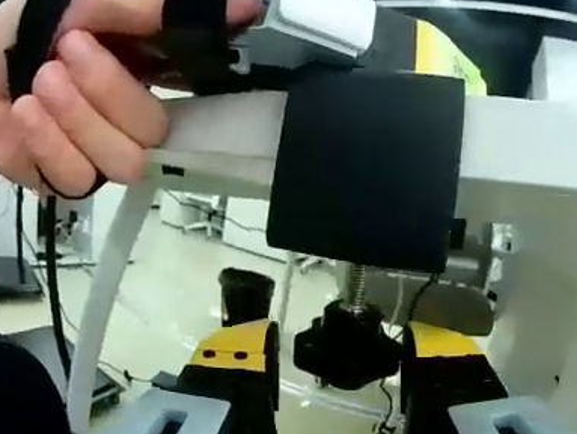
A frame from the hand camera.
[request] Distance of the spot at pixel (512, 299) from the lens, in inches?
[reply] 30.4 in
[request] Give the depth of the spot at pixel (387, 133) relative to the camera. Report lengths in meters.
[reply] 0.076 m
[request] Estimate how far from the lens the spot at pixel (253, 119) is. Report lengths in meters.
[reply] 0.104 m
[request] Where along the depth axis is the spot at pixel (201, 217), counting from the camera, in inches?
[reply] 149.3 in
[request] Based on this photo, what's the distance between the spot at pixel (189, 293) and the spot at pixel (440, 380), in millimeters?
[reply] 1988 mm
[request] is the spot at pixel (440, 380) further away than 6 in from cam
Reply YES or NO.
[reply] NO
